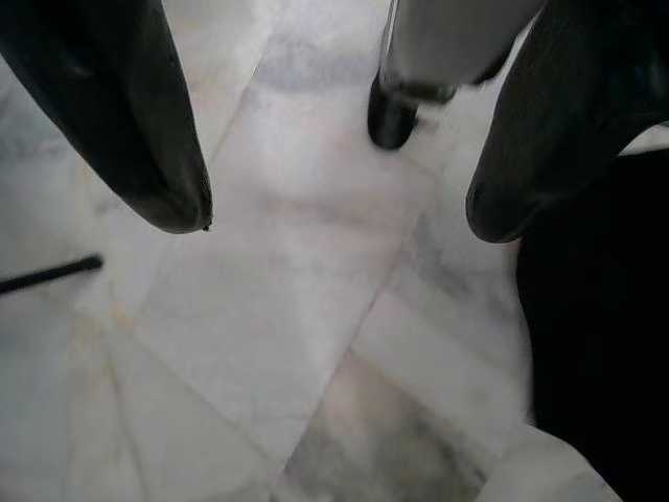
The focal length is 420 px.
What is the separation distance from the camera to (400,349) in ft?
2.157

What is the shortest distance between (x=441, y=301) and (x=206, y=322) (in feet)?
1.215

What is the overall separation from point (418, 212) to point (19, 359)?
0.709 metres

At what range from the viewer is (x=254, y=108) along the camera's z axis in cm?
62.2

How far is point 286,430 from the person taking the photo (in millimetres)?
672

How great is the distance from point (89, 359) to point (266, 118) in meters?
0.482

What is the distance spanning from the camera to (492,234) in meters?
0.112

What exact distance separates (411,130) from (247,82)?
0.253m

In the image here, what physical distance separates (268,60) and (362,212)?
265 mm

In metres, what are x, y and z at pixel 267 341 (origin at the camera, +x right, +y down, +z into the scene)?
(-0.104, 0.131, 0.659)

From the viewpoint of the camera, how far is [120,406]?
2.246 ft

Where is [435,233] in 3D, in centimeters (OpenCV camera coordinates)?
(15.7, -3.7, 64.3)

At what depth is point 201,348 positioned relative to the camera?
66.2cm

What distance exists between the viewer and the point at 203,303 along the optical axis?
65.6 cm

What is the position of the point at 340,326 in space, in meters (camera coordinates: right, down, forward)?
(0.011, 0.107, 0.655)

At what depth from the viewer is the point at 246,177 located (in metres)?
0.634

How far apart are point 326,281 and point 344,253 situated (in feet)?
0.170

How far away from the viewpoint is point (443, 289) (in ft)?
2.132
